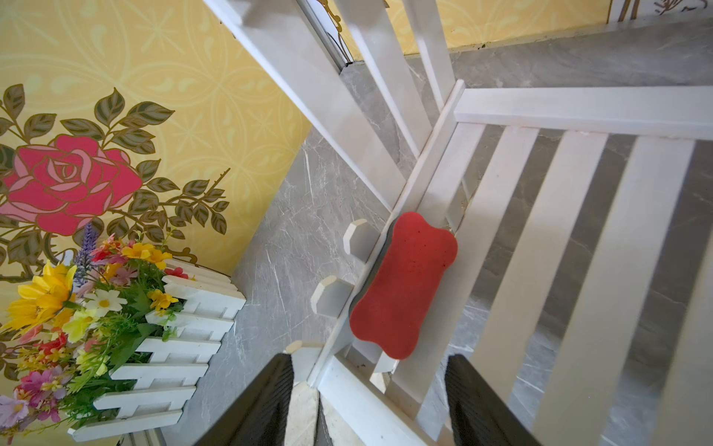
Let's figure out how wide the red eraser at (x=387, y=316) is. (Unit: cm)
3.3 centimeters.
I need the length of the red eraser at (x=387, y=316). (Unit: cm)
6.7 centimeters.
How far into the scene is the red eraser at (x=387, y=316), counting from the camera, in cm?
13.4 centimeters.
